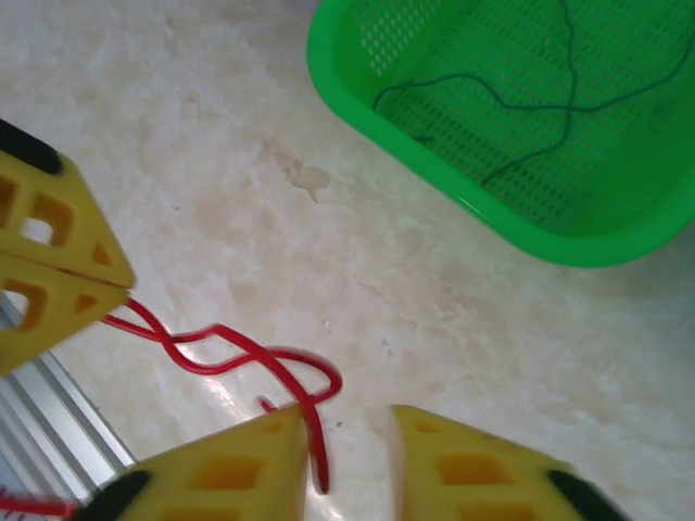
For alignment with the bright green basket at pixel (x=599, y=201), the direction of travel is right.
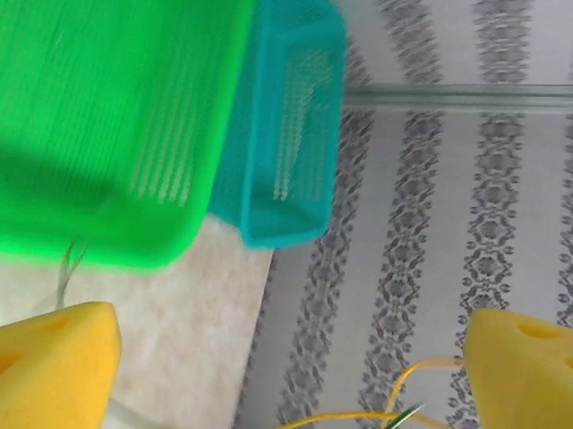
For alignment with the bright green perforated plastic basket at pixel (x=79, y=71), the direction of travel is left.
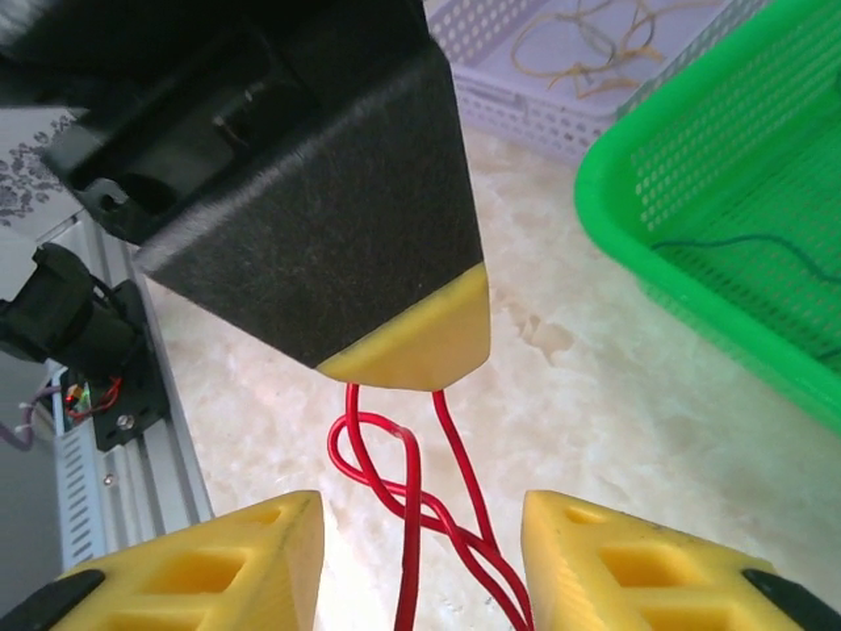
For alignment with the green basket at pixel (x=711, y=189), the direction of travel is right.
